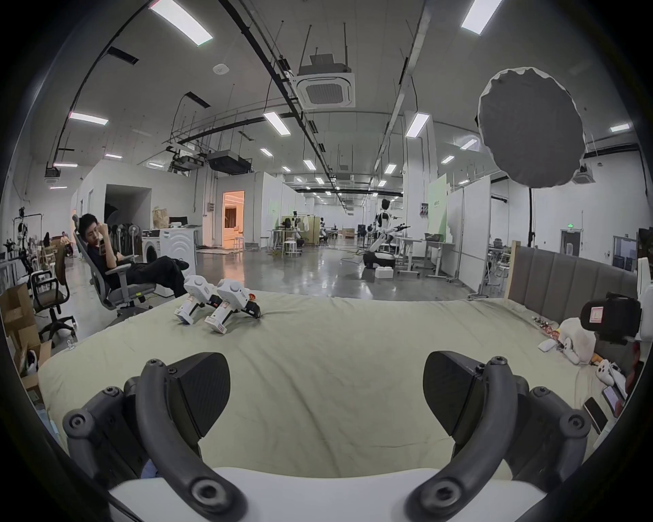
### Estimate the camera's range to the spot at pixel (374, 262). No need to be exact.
The spot at pixel (374, 262) sits about 157 in away.

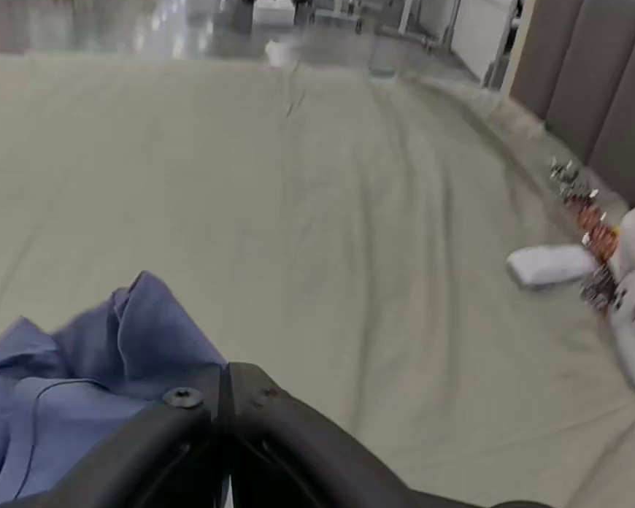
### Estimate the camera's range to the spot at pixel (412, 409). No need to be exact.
The spot at pixel (412, 409) sits about 12 in away.

